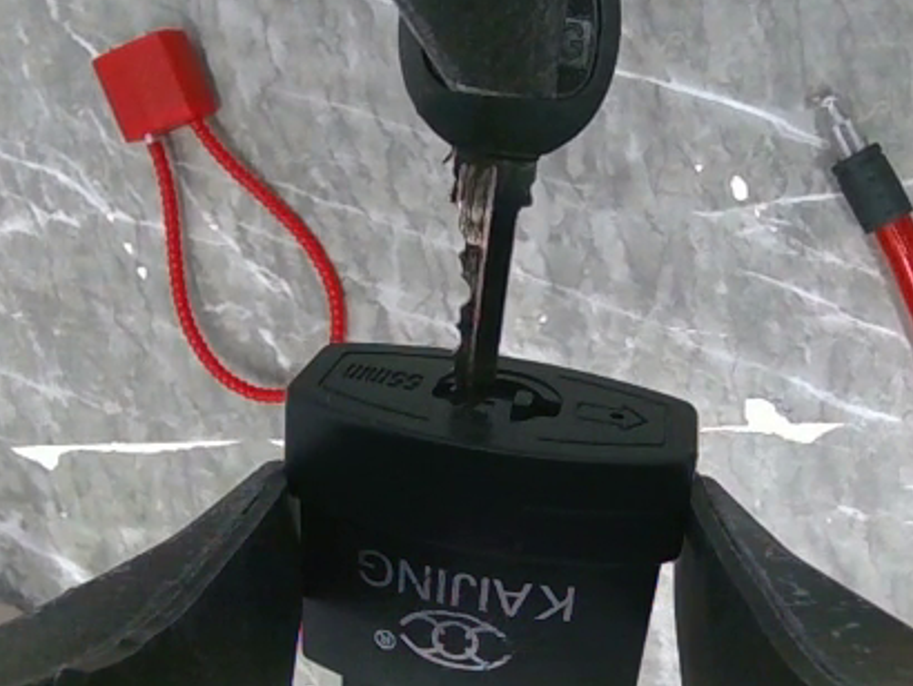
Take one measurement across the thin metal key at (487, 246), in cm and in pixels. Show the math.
True size ~ 3.4 cm
Edges: (473, 405), (495, 161)
Size in pixels = sqrt((495 - 473)**2 + (405 - 161)**2) = 245 px
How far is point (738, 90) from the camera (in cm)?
32.3
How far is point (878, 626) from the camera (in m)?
0.088
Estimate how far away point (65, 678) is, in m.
0.070
